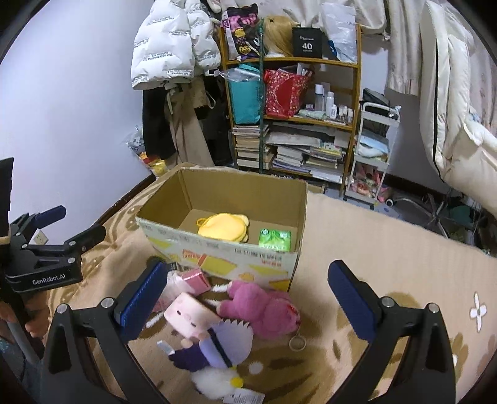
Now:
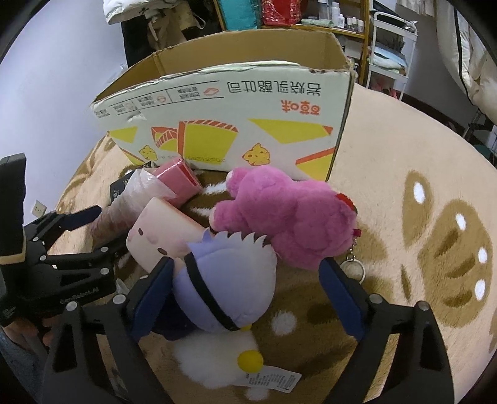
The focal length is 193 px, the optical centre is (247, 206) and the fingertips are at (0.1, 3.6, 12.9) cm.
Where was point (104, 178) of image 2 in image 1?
[131, 257]
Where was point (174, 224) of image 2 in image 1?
[199, 311]
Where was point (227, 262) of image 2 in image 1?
[229, 334]
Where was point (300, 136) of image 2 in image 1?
[271, 273]
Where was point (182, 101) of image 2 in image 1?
[207, 247]
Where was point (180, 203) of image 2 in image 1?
[197, 295]
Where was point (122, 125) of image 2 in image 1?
[160, 239]
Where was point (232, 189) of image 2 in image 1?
[231, 294]
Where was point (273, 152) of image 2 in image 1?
[256, 276]
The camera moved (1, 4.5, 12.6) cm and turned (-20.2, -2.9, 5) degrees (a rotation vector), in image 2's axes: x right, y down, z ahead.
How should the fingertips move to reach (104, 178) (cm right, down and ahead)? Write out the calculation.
In image 1: (131, 257)
Lens distortion: too large to triangulate
Depth by eye ≈ 24.2 cm
Right of the camera ≈ -22.9 cm
Down from the camera ≈ -4.5 cm
From the fingertips = (right, down, depth) − fingertips = (-22.9, -4.5, 24.2) − (0.1, 3.6, 12.9) = (-23.0, -8.1, 11.3) cm
Between the fingers? no
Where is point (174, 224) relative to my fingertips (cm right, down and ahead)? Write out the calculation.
In image 1: (199, 311)
Lens distortion: too large to triangulate
Depth by eye ≈ 12.8 cm
Right of the camera ≈ -5.1 cm
Down from the camera ≈ 1.3 cm
From the fingertips = (right, down, depth) − fingertips = (-5.1, 1.3, 12.8) − (0.1, 3.6, 12.9) = (-5.2, -2.3, -0.1) cm
Between the fingers? no
